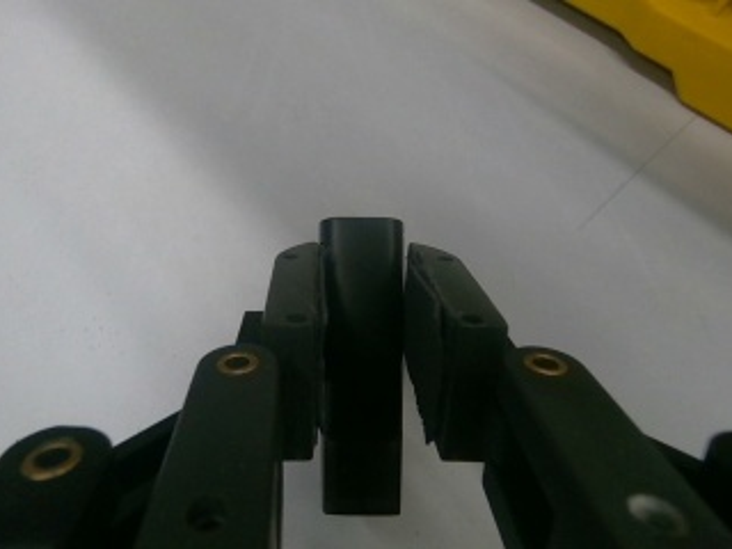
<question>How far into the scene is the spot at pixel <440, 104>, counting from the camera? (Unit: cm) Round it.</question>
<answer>Approximately 18 cm</answer>
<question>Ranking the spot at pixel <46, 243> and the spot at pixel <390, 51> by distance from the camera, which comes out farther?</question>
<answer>The spot at pixel <390, 51></answer>
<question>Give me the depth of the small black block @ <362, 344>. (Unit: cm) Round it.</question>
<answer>Approximately 10 cm</answer>
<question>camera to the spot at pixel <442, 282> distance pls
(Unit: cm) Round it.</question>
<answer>Approximately 9 cm</answer>
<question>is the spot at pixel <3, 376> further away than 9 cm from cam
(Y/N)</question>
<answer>Y</answer>
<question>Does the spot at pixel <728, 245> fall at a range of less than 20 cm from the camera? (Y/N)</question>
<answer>Y</answer>
